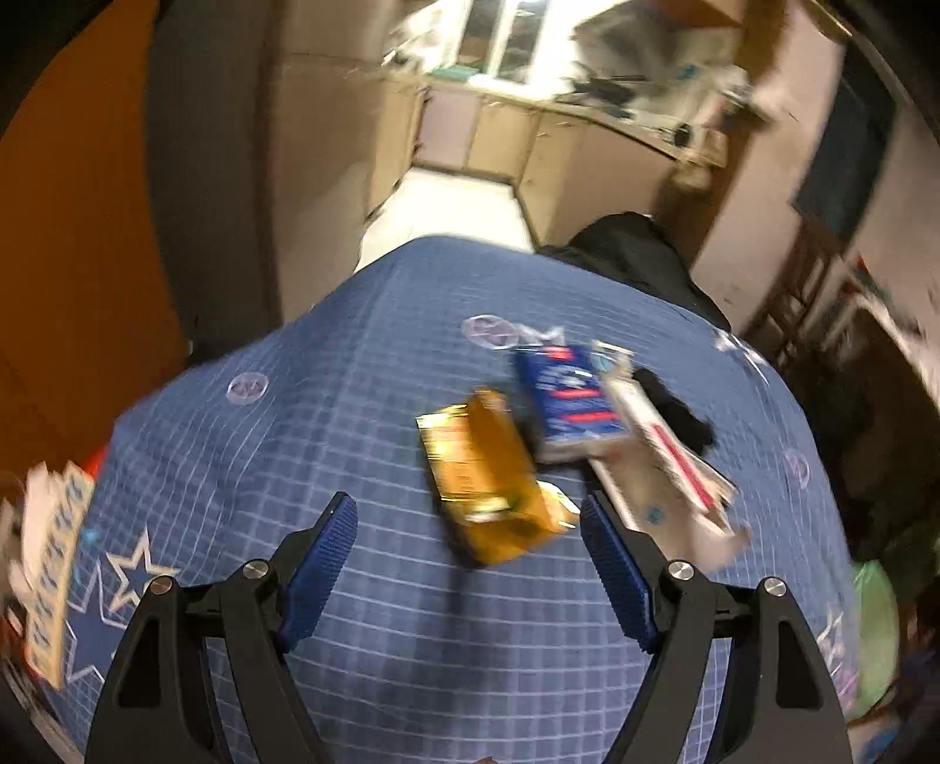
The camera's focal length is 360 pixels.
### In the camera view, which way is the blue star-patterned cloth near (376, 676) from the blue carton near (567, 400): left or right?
Left

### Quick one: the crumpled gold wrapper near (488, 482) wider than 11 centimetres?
No

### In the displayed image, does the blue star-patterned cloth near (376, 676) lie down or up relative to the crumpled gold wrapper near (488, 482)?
Down

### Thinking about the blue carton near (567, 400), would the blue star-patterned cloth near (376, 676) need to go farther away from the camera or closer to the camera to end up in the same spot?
Farther

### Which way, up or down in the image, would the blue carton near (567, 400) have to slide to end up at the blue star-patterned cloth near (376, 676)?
Down

